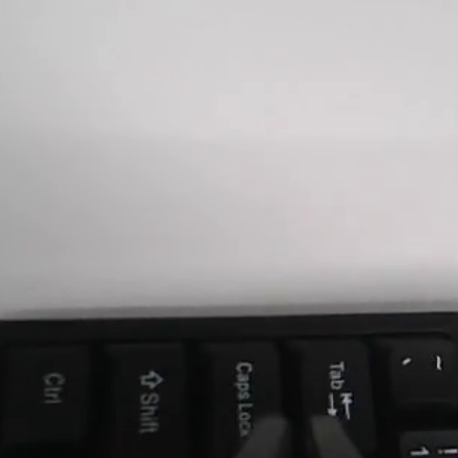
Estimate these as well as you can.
### Tell me if the key @ (x=45, y=376) is wider than 3cm.
no

### how far away is the key @ (x=45, y=376) from the camera in this shot
A rough figure will do.
15cm

